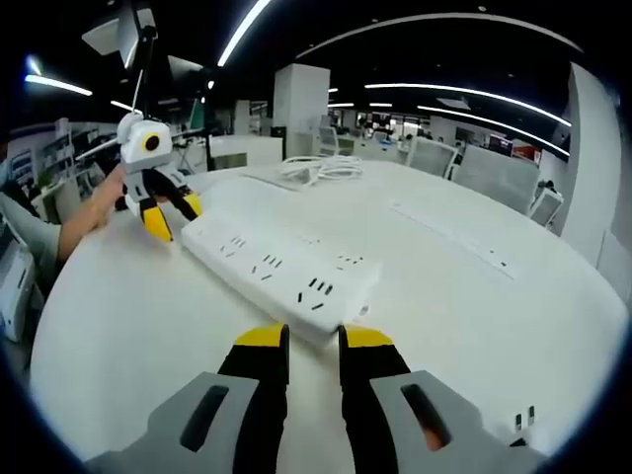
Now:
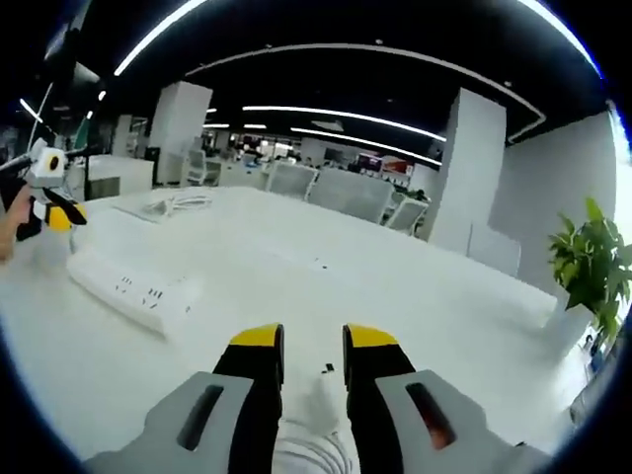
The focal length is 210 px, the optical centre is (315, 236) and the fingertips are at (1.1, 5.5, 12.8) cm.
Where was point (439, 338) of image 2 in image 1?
out of view
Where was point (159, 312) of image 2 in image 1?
[327, 316]
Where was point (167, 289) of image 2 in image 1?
[338, 277]
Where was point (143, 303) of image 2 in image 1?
[299, 300]
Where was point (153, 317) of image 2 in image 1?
[317, 324]
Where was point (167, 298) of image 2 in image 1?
[339, 293]
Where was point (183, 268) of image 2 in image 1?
[346, 242]
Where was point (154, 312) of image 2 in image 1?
[318, 316]
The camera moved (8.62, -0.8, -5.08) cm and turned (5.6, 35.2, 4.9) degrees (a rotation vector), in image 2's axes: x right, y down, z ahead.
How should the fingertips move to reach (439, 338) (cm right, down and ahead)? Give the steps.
Match in image 1: out of view, so can't triangulate
Depth by eye ≈ 24.4 cm
Right of the camera ≈ 18.5 cm
Down from the camera ≈ 15.1 cm
From the fingertips = (right, down, depth) − fingertips = (18.5, 15.1, 24.4) − (1.1, 5.5, 12.8) = (17.4, 9.6, 11.6) cm
Between the fingers? no
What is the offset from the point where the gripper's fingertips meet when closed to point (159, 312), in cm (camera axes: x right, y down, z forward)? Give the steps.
Match in image 1: (327, 316)
Lens distortion: too large to triangulate
Depth by eye ≈ 14.5 cm
Right of the camera ≈ -14.5 cm
Down from the camera ≈ 7.1 cm
From the fingertips = (right, down, depth) − fingertips = (-14.5, 7.1, 14.5) − (1.1, 5.5, 12.8) = (-15.6, 1.6, 1.7) cm
Between the fingers? no
